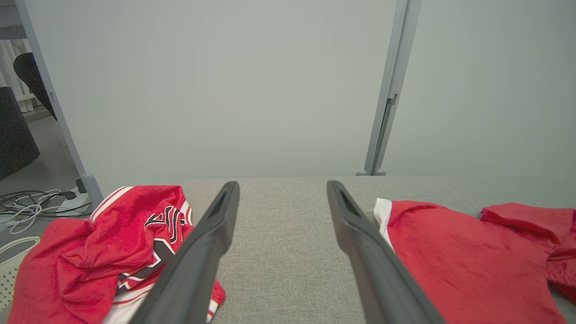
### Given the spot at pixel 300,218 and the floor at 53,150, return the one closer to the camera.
The spot at pixel 300,218.

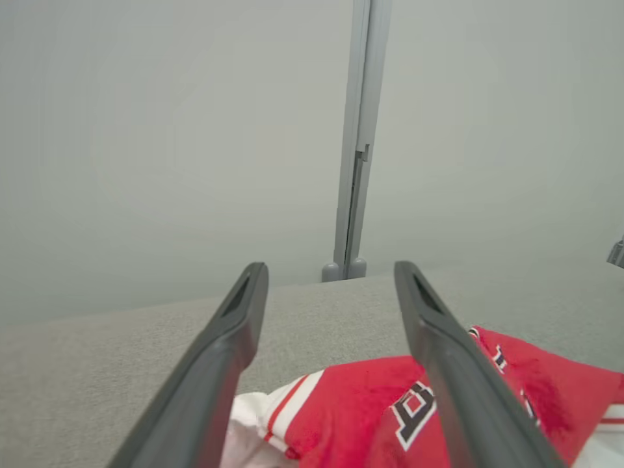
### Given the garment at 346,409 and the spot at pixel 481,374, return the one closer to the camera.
The spot at pixel 481,374.

